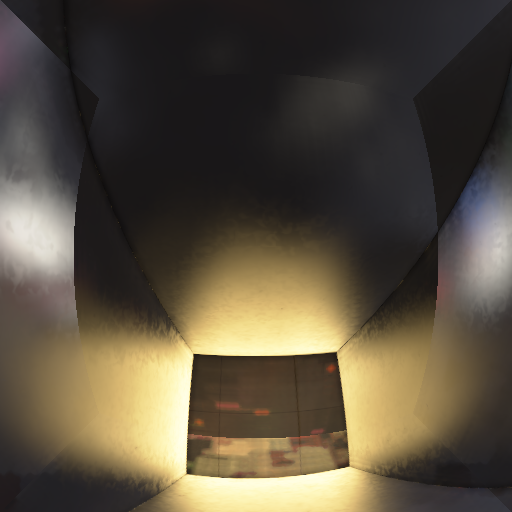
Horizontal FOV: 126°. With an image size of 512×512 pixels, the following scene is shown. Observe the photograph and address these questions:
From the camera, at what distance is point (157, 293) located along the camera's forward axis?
735mm

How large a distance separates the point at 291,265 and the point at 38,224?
579 mm

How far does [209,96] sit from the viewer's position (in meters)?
0.302

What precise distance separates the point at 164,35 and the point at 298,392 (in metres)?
1.457

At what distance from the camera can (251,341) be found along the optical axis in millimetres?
1070

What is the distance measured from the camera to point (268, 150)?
1.249 feet

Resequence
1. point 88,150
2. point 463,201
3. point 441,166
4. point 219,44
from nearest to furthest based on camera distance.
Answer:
1. point 219,44
2. point 88,150
3. point 441,166
4. point 463,201

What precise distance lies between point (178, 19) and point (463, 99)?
20.64 inches

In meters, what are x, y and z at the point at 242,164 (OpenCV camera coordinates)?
(-0.025, -0.167, 0.401)

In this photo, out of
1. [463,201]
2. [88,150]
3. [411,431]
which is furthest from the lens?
[411,431]

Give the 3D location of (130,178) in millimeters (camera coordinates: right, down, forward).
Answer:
(-256, -158, 408)

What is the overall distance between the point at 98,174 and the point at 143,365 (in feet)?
1.791

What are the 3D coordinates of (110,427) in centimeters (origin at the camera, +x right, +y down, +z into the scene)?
(-33.5, 39.5, 35.7)

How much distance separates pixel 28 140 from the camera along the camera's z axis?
18.5 cm

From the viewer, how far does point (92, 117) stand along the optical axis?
0.973ft

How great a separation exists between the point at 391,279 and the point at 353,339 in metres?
0.512

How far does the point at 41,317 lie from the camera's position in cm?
23.8

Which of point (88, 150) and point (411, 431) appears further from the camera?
point (411, 431)

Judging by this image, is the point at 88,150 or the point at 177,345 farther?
the point at 177,345

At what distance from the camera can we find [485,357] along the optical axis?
30.8cm

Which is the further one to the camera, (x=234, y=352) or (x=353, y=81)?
(x=234, y=352)

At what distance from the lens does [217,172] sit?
41.3 cm

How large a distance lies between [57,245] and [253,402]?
117.2 cm
